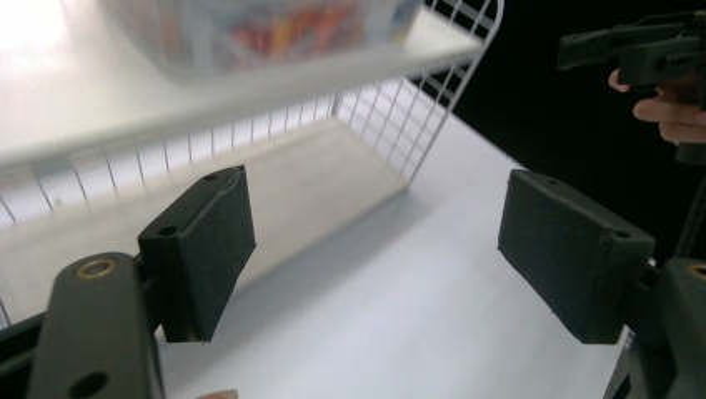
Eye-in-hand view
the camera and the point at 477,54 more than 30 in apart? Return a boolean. false
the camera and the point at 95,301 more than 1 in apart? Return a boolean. true
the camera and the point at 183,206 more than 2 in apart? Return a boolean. true
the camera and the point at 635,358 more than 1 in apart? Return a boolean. true
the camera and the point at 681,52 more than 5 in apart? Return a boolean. true
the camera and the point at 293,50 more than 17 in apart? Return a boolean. false
